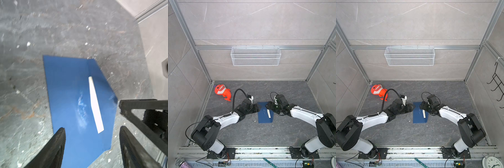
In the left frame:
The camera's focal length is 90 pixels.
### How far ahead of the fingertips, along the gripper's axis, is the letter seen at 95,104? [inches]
Around 4.9 in to go.

